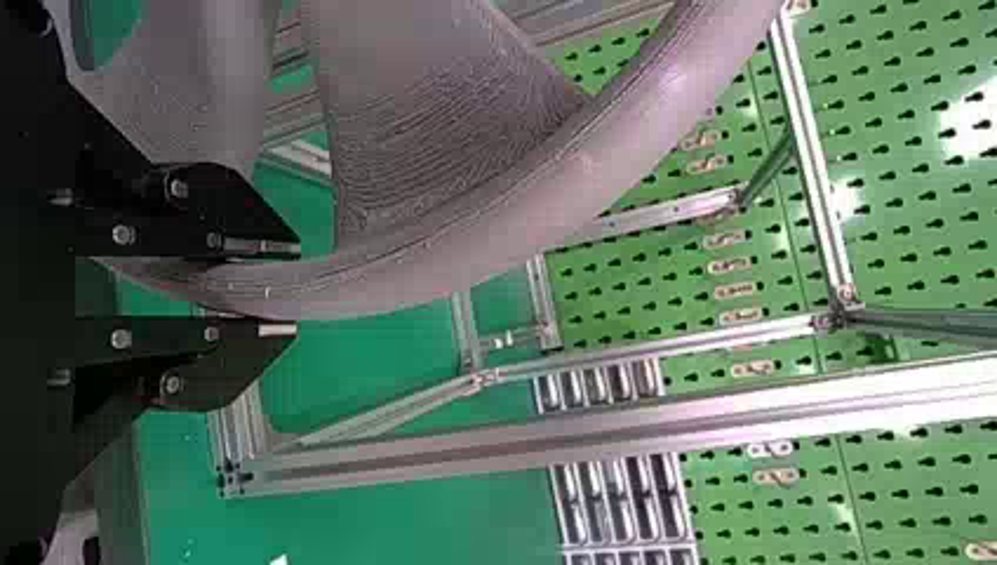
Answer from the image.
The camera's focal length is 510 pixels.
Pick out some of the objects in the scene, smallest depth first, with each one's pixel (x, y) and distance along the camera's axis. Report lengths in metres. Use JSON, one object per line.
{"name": "aluminum profile frame", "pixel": [262, 462], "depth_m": 0.272}
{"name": "green perforated panel", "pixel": [904, 92], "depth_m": 0.894}
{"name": "aluminum profile frame", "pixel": [537, 269], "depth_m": 1.045}

